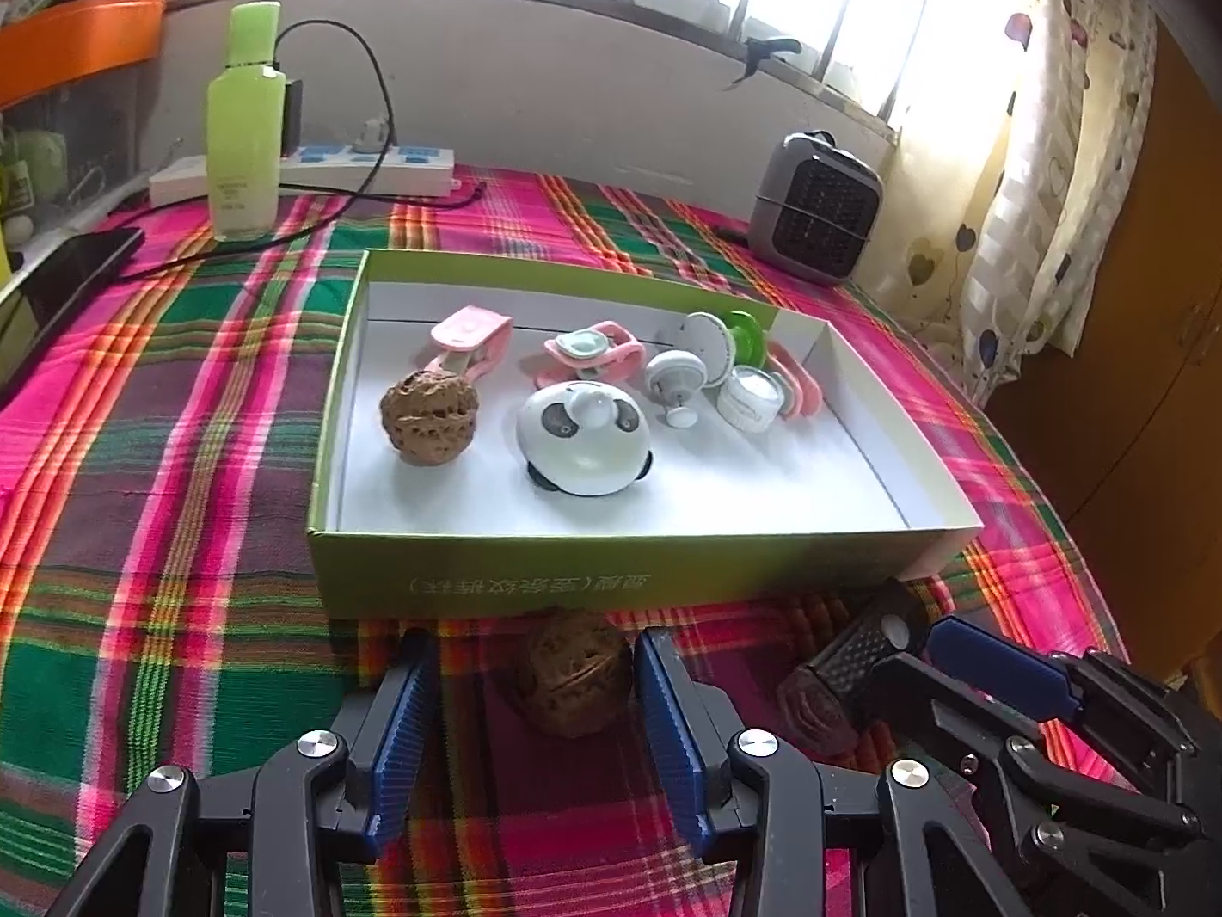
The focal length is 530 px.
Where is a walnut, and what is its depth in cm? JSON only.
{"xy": [427, 409], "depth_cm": 15.0}
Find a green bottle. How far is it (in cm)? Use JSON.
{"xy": [245, 98], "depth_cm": 19.7}
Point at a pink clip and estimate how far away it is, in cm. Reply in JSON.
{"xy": [475, 339], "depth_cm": 17.8}
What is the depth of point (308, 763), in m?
0.071
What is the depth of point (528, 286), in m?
0.217
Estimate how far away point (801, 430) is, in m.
0.231
